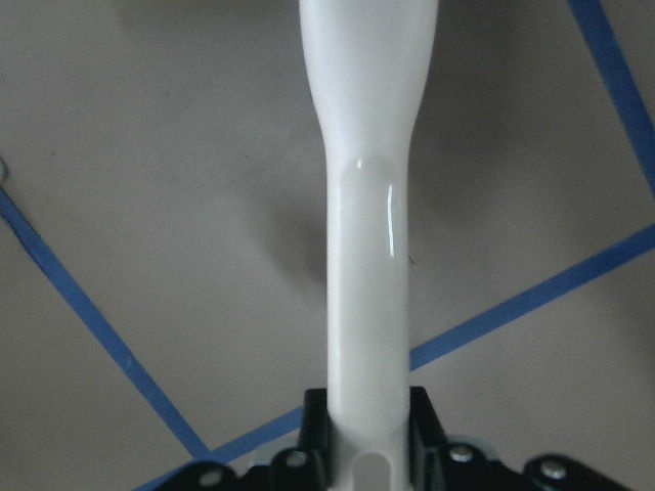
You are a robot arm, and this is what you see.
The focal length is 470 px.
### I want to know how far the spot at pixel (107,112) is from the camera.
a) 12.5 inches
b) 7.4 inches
b

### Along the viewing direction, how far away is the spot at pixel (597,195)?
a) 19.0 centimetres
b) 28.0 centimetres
a

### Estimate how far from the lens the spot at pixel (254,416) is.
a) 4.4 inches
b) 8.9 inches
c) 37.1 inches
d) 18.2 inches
b

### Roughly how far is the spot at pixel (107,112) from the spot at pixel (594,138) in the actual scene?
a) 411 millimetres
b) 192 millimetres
b

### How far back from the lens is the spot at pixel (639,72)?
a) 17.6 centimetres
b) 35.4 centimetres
a

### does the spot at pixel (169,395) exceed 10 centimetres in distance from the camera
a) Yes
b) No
a

